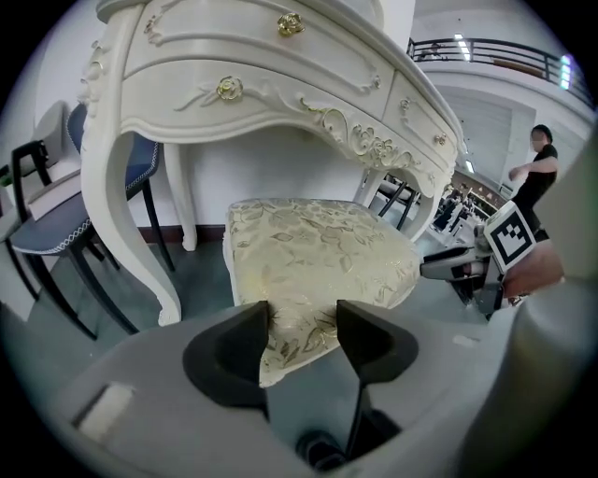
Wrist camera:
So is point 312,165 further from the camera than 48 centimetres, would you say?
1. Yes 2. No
1. Yes
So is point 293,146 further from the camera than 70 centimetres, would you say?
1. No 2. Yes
1. No
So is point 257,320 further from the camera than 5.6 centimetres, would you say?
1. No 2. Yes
2. Yes
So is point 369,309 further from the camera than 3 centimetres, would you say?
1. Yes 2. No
1. Yes
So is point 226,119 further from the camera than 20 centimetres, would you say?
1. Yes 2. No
2. No
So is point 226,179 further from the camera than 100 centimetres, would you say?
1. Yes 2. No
2. No
